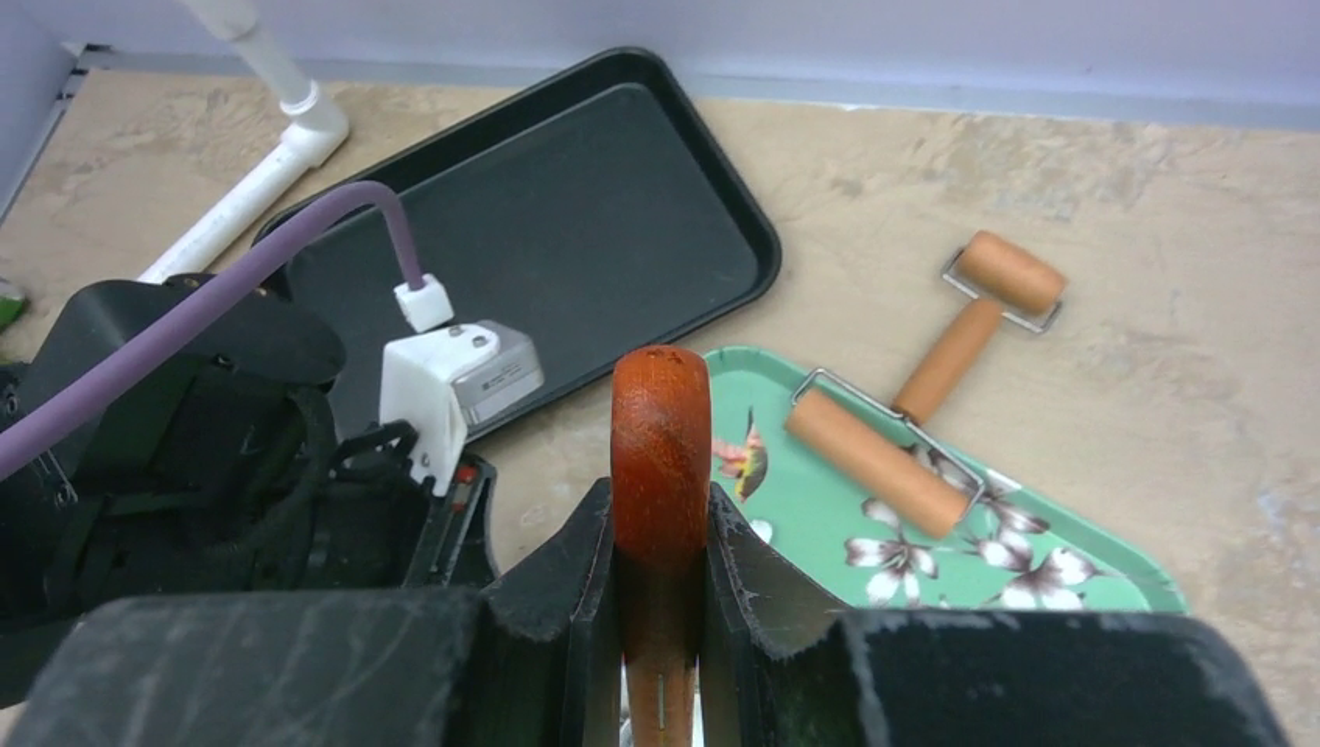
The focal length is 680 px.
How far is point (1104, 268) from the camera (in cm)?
42.5
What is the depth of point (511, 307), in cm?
47.6
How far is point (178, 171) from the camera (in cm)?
56.7
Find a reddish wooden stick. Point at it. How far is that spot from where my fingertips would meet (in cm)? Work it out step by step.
Where the fingertips would meet: pixel (663, 502), depth ~ 14.8 cm
Reddish wooden stick: pixel (662, 377), depth ~ 10.2 cm
Ahead = object depth - fingertip depth = 10.2 - 14.8 = -4.6 cm
Right of the fingertips ~ 0.0 cm
Down from the fingertips ~ -2.7 cm
Straight-line distance = sqrt(ahead**2 + right**2 + down**2) = sqrt((-4.6)**2 + 0.0**2 + (-2.7)**2) = 5.3 cm
